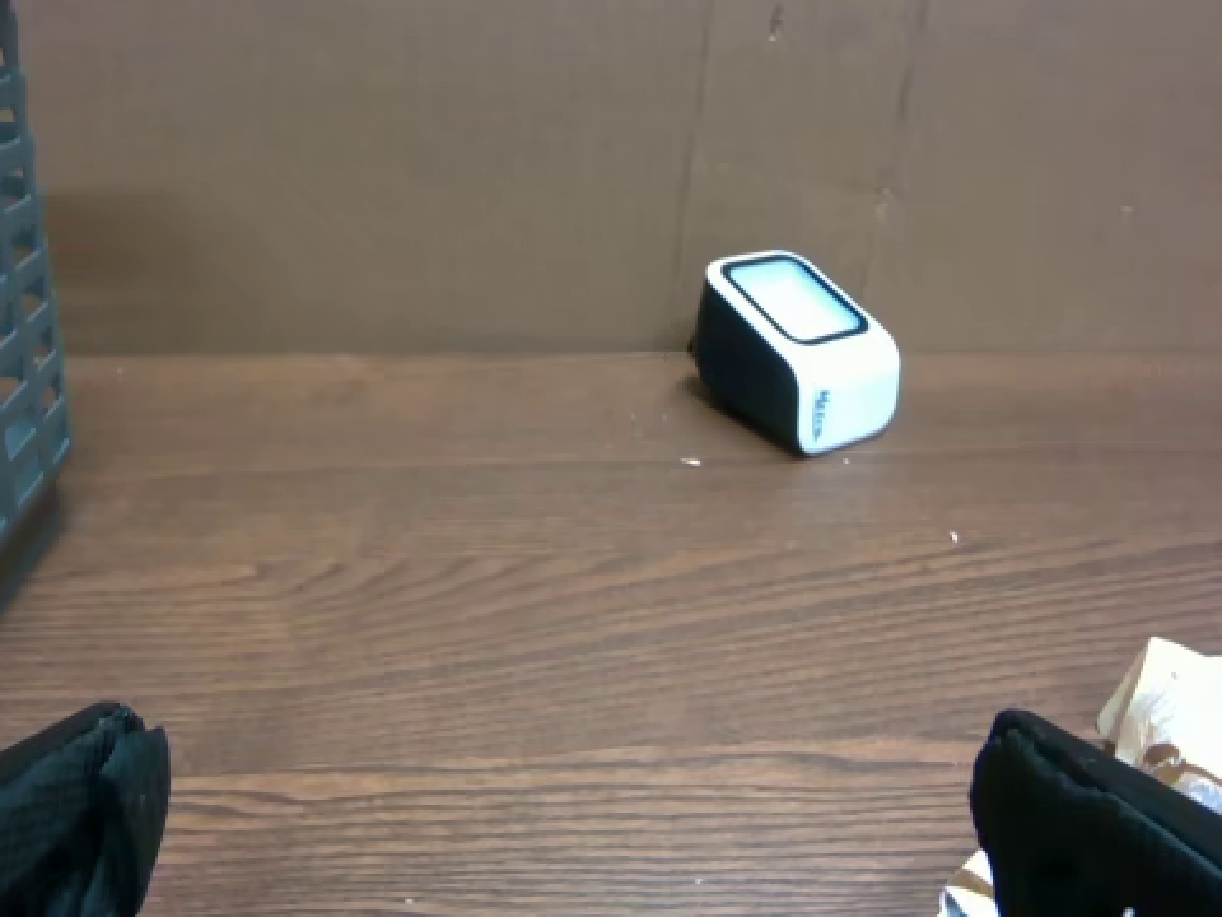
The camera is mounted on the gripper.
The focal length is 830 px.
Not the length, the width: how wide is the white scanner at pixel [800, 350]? roughly 14.3 cm
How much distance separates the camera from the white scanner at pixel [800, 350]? The white scanner at pixel [800, 350] sits about 47.5 cm away.
